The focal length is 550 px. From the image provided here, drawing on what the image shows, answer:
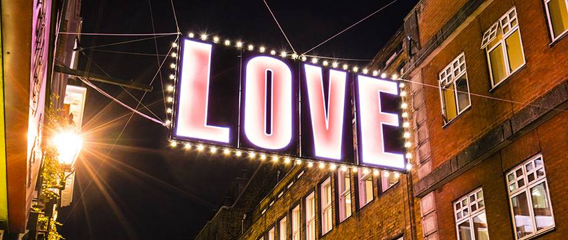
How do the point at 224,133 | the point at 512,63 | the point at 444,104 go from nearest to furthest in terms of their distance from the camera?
the point at 224,133, the point at 512,63, the point at 444,104

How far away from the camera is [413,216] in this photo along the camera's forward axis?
45.8ft

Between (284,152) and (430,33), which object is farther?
(430,33)

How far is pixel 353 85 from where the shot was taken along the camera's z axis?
10812mm

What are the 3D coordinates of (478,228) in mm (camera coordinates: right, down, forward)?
(4011, 2250, 11328)

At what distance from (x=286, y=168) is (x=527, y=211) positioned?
18.1 metres

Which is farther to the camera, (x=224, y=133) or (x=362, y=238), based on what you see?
(x=362, y=238)

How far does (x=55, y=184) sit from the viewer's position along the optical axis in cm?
1181

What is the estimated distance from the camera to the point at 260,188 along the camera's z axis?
113 ft

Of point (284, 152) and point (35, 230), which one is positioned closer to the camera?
point (284, 152)

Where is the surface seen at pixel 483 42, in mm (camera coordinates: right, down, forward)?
(4391, -1706, 12070)

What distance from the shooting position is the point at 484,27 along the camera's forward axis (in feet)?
39.9

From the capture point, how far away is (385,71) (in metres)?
17.3

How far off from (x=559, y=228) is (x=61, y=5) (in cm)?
952

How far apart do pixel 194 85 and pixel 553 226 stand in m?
6.60

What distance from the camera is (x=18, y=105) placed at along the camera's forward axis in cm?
597

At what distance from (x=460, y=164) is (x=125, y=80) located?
7.31 m

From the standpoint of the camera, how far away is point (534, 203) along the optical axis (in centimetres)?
984

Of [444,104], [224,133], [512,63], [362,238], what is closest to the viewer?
[224,133]

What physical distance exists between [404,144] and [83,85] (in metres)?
12.9

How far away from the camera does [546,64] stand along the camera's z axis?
10172mm

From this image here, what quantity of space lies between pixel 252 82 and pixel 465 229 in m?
5.64

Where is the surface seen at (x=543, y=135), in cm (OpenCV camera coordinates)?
(472, 28, 996)
